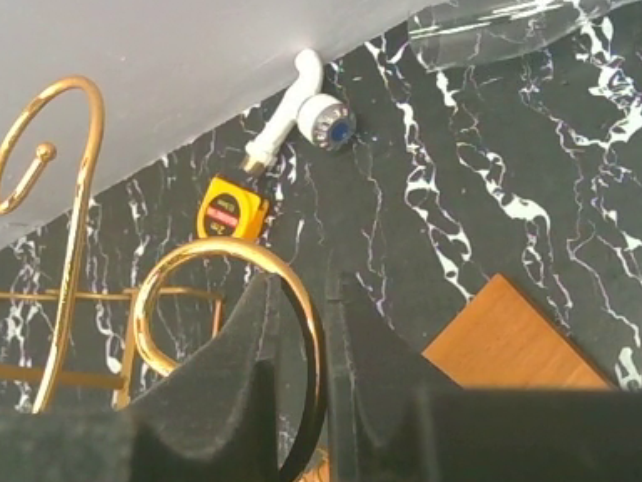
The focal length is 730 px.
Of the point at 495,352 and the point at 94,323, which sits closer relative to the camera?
the point at 495,352

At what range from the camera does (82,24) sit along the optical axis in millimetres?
498

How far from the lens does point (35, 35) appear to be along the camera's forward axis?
50.0 centimetres

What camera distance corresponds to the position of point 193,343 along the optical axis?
60.9 centimetres

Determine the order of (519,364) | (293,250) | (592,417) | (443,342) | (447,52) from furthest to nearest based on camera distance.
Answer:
(293,250), (447,52), (443,342), (519,364), (592,417)

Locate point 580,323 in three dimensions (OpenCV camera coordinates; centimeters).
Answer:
(15.4, 4.9, 43.6)

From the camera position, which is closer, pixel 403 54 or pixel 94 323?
pixel 403 54

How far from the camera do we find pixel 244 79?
1.952ft

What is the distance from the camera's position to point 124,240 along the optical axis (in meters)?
0.683

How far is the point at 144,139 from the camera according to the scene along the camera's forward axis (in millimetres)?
647

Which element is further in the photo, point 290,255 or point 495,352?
point 290,255

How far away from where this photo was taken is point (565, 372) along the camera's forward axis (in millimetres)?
426

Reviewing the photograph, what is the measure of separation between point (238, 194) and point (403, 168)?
0.141 m

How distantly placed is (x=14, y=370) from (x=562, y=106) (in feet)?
1.333

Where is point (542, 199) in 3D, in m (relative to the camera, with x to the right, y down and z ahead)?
(0.141, -0.026, 0.461)

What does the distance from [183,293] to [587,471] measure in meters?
0.549

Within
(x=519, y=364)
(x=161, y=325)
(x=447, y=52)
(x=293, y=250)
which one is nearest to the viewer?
(x=519, y=364)

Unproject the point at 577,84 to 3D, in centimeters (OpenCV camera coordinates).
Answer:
(16.5, -10.1, 46.0)

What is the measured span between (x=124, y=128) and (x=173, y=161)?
0.058 metres

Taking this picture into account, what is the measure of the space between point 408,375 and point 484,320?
38.4 centimetres

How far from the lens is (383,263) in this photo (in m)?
0.520

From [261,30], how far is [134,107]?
13.4 centimetres

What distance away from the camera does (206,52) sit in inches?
21.75
